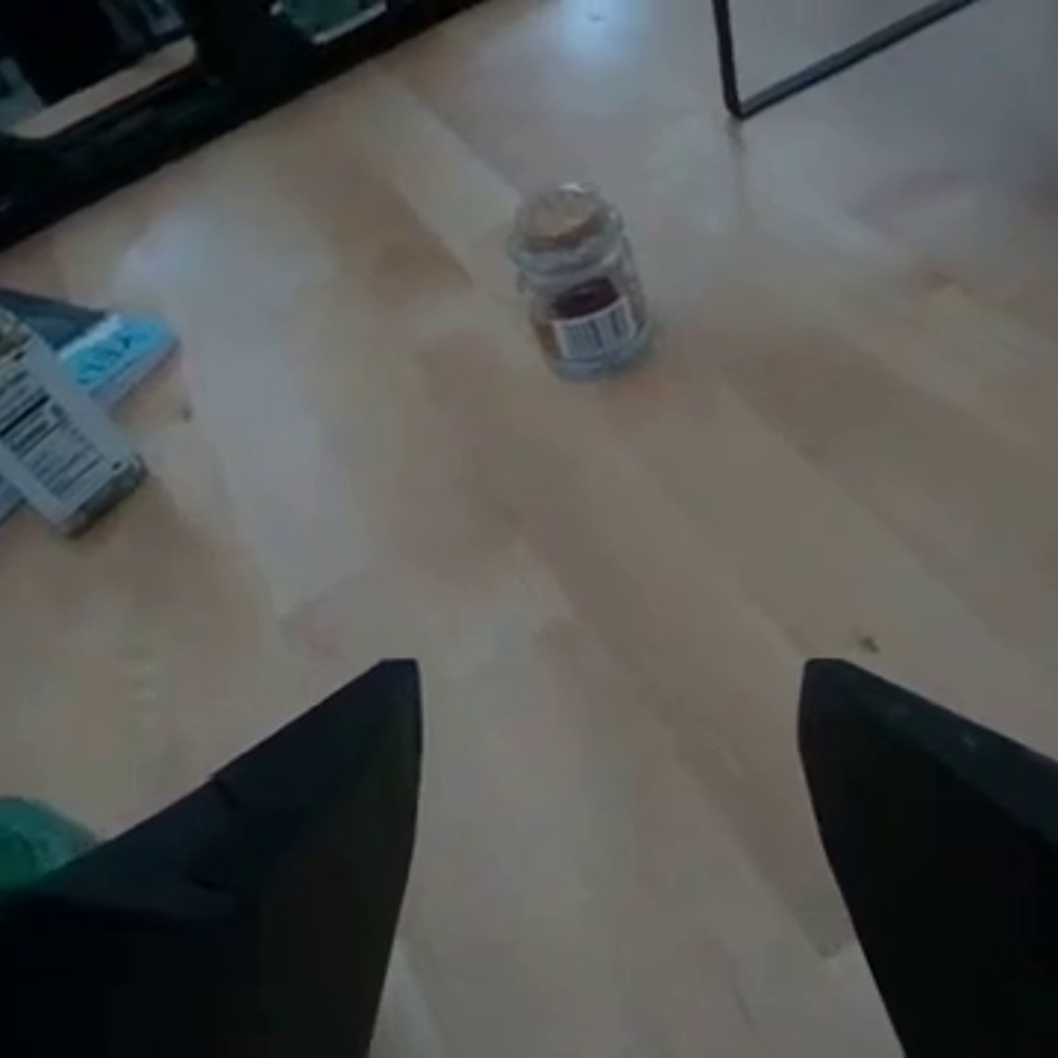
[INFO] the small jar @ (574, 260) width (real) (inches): 1.5
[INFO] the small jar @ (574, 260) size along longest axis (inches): 2.6
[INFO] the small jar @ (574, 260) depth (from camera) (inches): 12.5
